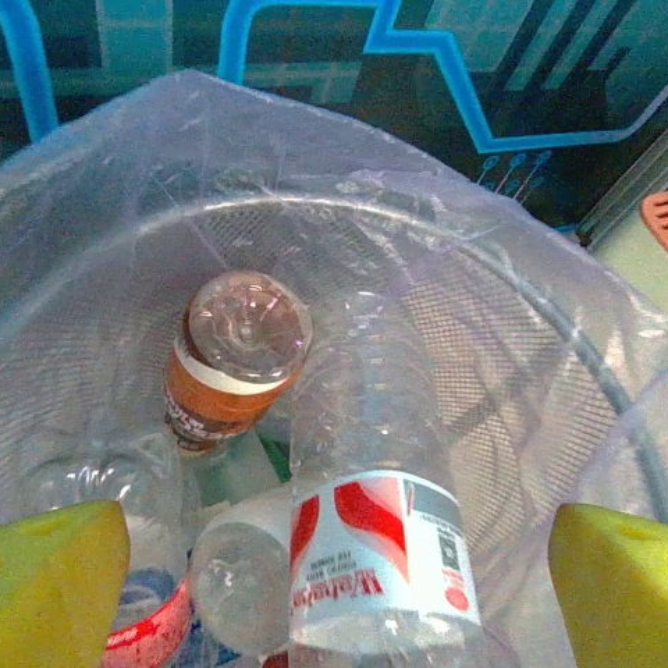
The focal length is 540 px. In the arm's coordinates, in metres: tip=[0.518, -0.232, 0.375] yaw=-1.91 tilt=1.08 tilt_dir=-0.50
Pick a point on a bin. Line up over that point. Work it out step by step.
Bin: pixel (608, 348)
Where the gripper would land: (225, 625)
Error right in the picture: about 0.136 m
Error up in the picture: about 0.098 m
Picture right, in the arm's axes = (cos(yaw), sin(yaw)) = (cos(-1.91), sin(-1.91)) = (-0.333, -0.943)
Picture up, in the arm's axes = (-sin(yaw), cos(yaw)) = (0.943, -0.333)
Move = error right * picture right + error up * picture up = 0.136 * (-0.333, -0.943) + 0.098 * (0.943, -0.333) = (0.047, -0.161) m
New position = tip + move = (0.518, -0.232) + (0.047, -0.161) = (0.565, -0.393) m
Distance to move = sqrt(0.047^2 + (-0.161)^2) = 0.168 m
Already lined up (within 0.02 m)? 0.168 >= 0.02, so no
